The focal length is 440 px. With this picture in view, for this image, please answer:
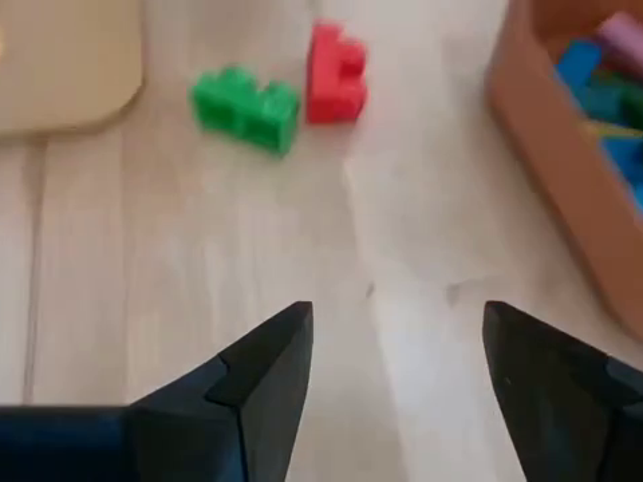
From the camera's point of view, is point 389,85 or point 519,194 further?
point 389,85

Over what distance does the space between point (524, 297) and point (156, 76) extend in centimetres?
29.5

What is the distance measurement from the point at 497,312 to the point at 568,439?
0.107ft

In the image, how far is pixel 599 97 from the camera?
282mm

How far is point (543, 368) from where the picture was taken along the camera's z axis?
74 mm

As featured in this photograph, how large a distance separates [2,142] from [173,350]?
18.4 centimetres

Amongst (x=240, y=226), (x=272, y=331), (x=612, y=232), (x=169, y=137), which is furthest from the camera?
(x=169, y=137)

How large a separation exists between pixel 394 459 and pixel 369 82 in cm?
25.4

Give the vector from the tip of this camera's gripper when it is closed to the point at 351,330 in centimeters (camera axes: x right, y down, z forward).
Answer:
(-0.2, 3.3, 14.5)

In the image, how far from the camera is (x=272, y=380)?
73 mm

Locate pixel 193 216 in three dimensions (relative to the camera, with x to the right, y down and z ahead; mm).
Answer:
(-79, -15, 280)

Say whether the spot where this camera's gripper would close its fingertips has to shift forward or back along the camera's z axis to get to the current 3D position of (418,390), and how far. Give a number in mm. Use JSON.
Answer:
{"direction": "forward", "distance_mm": 132}

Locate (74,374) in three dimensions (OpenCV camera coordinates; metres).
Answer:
(-0.132, 0.072, 0.244)

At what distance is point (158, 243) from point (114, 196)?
0.045 m

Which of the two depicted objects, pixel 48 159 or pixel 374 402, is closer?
pixel 374 402

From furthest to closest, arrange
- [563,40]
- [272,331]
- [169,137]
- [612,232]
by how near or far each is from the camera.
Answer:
1. [563,40]
2. [169,137]
3. [612,232]
4. [272,331]

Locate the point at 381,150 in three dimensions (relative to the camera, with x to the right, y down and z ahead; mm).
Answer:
(42, -63, 300)

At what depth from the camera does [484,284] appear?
263 mm

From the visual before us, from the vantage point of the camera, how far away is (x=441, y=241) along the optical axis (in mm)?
274

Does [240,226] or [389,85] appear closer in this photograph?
[240,226]

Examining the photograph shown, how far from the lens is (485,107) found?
1.033 feet

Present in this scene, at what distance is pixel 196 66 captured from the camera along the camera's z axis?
1.071 ft

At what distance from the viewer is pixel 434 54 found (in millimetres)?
334

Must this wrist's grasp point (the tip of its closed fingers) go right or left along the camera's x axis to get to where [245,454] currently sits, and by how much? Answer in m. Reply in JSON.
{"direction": "left", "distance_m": 0.031}

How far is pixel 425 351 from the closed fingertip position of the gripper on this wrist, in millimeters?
153

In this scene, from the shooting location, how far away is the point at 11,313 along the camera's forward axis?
0.257 m

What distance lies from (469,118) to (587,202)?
11.1 centimetres
